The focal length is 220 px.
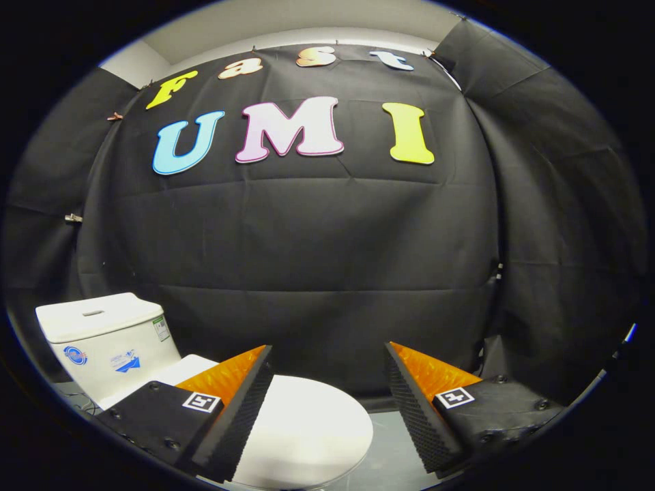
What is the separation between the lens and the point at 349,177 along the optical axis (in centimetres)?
66.8

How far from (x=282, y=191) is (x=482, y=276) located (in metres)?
0.76

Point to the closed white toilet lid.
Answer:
(309, 429)

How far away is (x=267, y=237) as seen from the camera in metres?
0.67

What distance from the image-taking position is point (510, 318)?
0.57 meters

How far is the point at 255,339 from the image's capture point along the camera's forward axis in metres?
0.66

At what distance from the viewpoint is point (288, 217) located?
66.9 cm

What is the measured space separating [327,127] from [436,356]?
1.02m

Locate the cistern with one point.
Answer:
[104, 334]

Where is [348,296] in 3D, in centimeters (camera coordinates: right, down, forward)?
(6.6, 18.0, 66.3)

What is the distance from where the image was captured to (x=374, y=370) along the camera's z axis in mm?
662

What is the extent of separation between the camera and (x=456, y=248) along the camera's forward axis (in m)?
0.66

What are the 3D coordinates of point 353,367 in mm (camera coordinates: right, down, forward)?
(89, 483, 661)

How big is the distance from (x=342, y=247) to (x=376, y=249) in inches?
4.17

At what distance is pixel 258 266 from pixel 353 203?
0.36 metres

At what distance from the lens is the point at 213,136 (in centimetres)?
67.4
